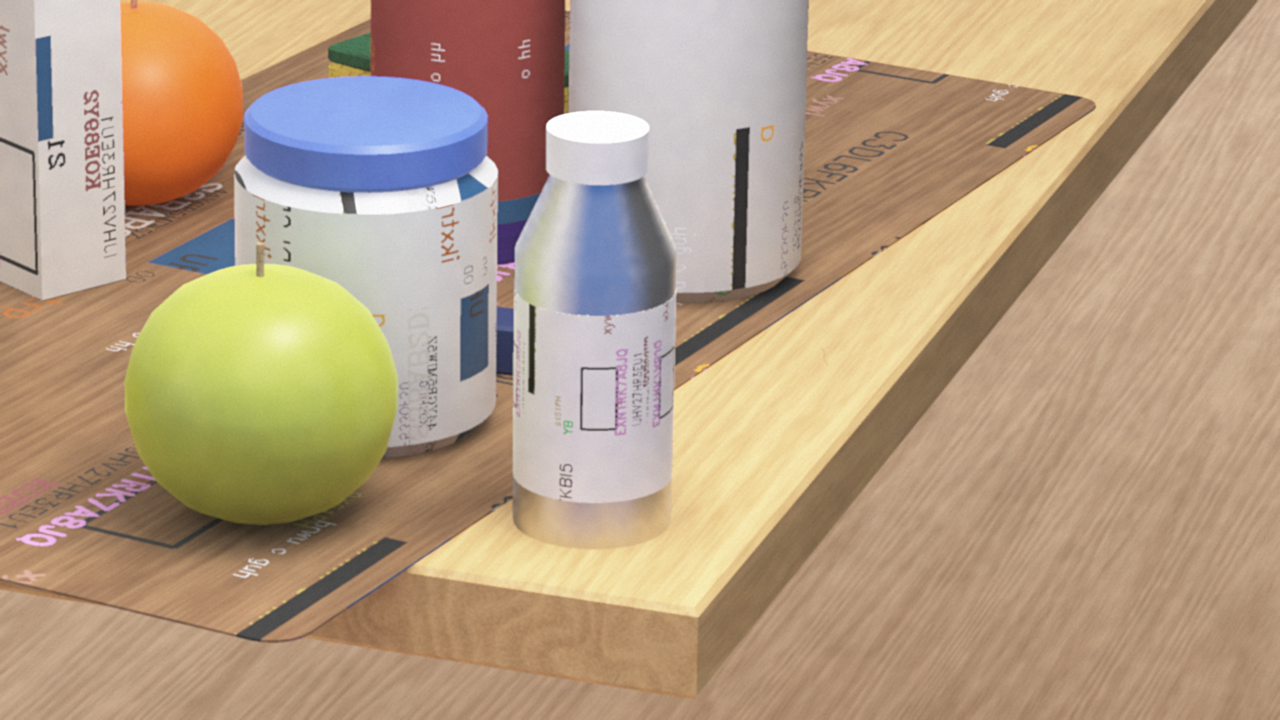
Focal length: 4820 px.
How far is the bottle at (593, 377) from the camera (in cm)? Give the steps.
Physical size ≈ 13.0 cm
Endpoints: (591, 548), (598, 112)
Size in pixels = √((598 - 591)² + (548 - 112)²) = 436 px
Depth = focal length · physical size / size in pixels = 4820 · 13.0 / 436 = 143.7 cm
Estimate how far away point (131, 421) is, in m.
1.432
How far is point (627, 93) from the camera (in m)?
1.612
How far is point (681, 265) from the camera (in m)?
1.627
